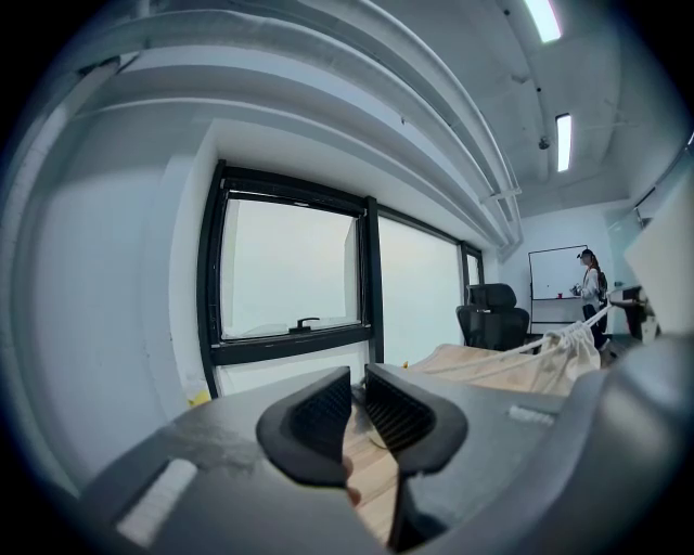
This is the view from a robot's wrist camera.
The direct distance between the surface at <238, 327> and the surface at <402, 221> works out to 137cm.
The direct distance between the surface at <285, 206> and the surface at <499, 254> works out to 364cm.
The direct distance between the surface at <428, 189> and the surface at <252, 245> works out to 123cm.
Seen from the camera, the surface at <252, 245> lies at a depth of 72cm.
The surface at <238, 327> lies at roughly 67cm from the camera.
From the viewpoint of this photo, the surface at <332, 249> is 96cm away.
